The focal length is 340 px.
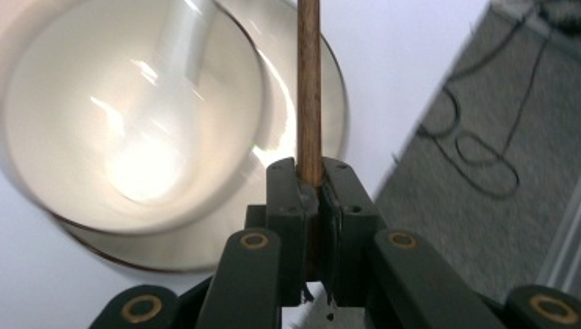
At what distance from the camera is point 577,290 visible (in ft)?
3.04

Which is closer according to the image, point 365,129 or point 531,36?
point 365,129

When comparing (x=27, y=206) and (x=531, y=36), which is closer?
(x=27, y=206)

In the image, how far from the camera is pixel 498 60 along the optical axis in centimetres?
104.9

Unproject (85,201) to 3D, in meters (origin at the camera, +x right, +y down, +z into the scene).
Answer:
(-0.098, 0.018, 0.159)

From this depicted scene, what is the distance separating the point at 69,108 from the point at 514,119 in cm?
114.6

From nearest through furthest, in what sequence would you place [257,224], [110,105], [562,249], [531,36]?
[257,224] → [110,105] → [562,249] → [531,36]

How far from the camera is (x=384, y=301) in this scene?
0.226ft

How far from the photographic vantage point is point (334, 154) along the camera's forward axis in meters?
0.20

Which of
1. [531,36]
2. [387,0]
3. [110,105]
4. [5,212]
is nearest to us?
[110,105]

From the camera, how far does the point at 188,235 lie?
18.6 centimetres

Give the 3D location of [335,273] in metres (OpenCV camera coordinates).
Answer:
(0.010, 0.025, 0.078)

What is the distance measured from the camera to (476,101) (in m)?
1.01

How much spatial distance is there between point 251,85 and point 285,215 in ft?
0.38

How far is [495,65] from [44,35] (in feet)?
3.86

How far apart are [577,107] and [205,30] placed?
4.196ft

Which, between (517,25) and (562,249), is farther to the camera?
(517,25)

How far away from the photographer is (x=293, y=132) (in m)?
0.21

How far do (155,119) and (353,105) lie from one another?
0.13 metres

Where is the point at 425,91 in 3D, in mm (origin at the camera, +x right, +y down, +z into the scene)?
(97, -53, 250)

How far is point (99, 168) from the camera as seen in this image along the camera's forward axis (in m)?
0.17

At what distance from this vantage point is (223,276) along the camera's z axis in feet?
0.20

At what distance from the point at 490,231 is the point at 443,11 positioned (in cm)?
83.5
